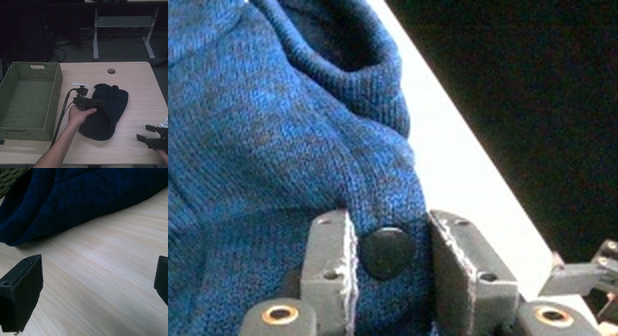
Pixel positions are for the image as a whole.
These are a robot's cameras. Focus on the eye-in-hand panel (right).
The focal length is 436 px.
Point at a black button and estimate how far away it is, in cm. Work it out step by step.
Position in the image: (389, 253)
Opposite edges: (388, 226), (388, 278)
Span in the image = 278 - 226 = 52 px
Actual span ≈ 1.4 cm
Depth = focal length * actual span / span in the image = 436 * 1.4 / 52 = 11.7 cm
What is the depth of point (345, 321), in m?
0.078
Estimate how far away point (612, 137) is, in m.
1.101
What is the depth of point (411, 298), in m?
0.111
